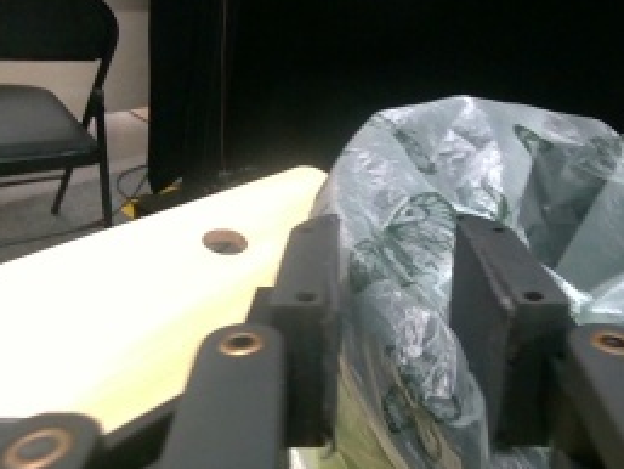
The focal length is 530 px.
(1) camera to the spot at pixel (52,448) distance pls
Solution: roughly 6 centimeters
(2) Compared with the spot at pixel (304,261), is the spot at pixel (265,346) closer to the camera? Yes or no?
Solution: yes
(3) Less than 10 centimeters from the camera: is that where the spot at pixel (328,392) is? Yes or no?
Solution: yes
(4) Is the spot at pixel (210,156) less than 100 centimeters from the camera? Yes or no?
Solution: no
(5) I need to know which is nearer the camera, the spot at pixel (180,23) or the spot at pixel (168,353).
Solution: the spot at pixel (168,353)
